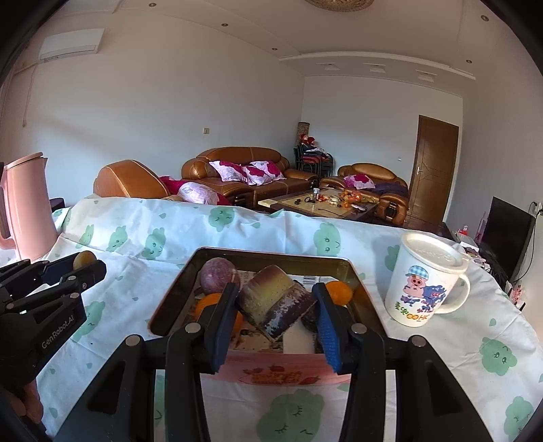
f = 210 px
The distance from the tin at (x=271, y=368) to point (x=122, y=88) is 2.71 meters.
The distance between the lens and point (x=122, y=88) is 1.40 meters.
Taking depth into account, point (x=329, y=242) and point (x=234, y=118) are 3.22 meters apart.
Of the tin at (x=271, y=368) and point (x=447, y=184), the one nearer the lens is the tin at (x=271, y=368).
